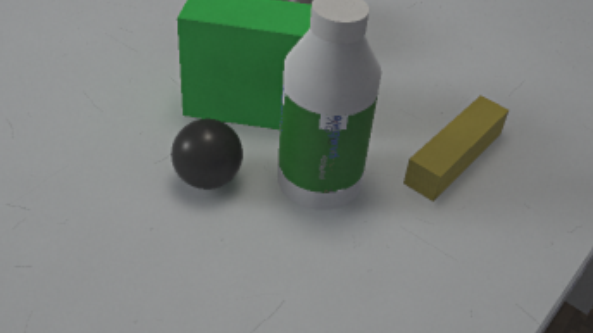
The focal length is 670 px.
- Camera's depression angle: 44°
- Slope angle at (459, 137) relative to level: 0°
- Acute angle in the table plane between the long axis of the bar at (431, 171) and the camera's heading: 38°
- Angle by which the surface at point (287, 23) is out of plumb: 89°
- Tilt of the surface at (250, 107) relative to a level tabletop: 90°
